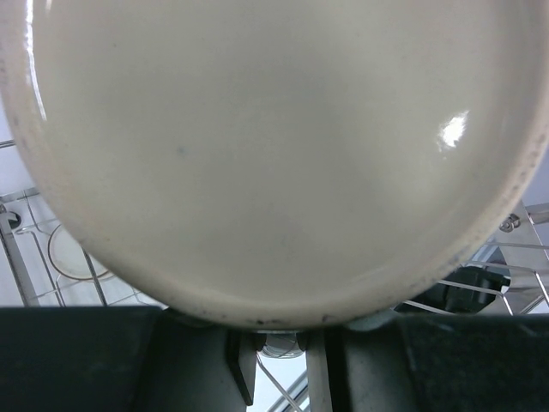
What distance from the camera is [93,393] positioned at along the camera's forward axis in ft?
0.095

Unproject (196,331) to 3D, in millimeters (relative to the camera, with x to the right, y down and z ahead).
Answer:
(-8, 12, 32)

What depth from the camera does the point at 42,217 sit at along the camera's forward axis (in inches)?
17.08

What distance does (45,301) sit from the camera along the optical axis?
0.421m

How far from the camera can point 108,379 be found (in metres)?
0.030

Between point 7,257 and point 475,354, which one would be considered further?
point 7,257

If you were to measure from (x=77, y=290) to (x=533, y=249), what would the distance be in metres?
0.485

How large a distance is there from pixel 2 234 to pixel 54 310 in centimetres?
50.3

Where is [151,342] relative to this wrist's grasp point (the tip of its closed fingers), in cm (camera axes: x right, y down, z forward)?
(-1.3, -0.6, -11.8)

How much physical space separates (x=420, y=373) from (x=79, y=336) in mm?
32

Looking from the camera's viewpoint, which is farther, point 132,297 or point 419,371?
point 132,297

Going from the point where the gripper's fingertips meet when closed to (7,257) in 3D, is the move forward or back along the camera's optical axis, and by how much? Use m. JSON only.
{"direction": "forward", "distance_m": 0.269}

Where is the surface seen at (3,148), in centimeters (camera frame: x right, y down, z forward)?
(-36.2, -7.6, 43.5)

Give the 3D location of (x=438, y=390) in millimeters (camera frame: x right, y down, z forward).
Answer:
(14, 16, 28)

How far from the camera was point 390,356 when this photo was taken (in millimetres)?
31

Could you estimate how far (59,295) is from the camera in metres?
0.424

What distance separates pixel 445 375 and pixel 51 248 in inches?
15.26

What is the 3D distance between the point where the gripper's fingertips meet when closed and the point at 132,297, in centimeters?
36.1

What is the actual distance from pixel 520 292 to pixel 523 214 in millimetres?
53

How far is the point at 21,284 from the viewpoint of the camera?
1.369ft

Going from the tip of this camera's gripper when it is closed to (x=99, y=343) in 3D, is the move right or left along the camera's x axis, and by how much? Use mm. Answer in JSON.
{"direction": "left", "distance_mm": 18}

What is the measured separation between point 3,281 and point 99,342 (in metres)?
0.509

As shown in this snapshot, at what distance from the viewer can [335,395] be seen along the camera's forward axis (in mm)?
35

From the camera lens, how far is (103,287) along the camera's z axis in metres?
0.433

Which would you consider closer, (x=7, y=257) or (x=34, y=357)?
(x=34, y=357)
